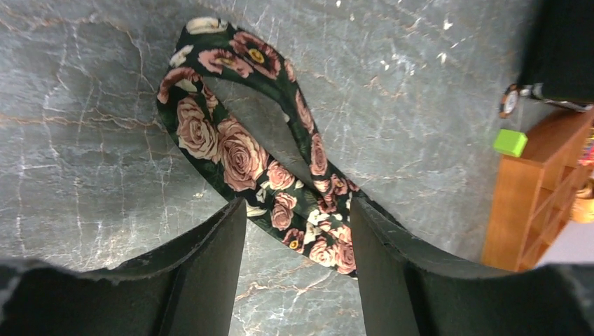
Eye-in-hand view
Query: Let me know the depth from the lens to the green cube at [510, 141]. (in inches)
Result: Looks like 14.1 inches.
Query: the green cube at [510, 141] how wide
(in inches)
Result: It measures about 1.3 inches.
